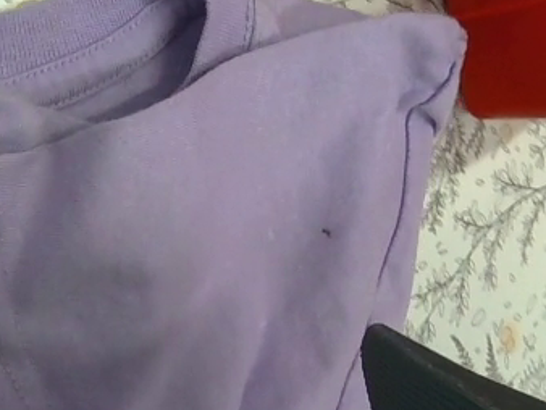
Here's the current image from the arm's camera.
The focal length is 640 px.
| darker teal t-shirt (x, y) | darker teal t-shirt not visible |
| depth of point (x=383, y=158) | 0.215 m |
| the collar at (x=191, y=4) range from camera | 0.175 m |
| red bin in view | true |
